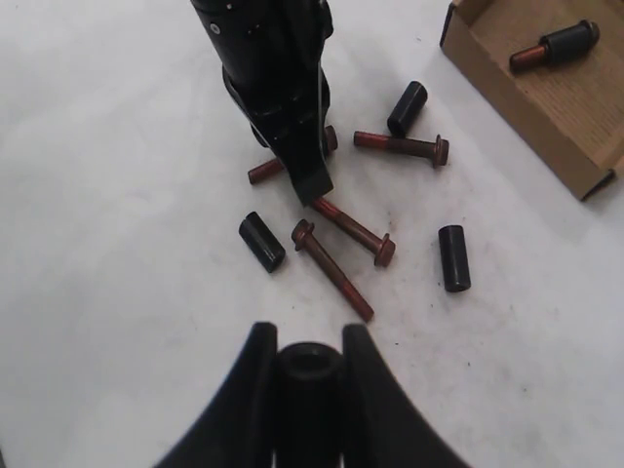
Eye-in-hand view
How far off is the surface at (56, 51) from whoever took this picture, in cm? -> The camera is 37.3 cm from the surface at (56, 51).
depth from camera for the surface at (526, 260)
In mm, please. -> Roughly 294 mm.
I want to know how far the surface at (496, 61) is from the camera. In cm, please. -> 34.0 cm, roughly.
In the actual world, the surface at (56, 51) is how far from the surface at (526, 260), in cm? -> That's roughly 37.0 cm.
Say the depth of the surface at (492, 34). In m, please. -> Its depth is about 0.350 m.
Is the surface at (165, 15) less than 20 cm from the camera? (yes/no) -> No.
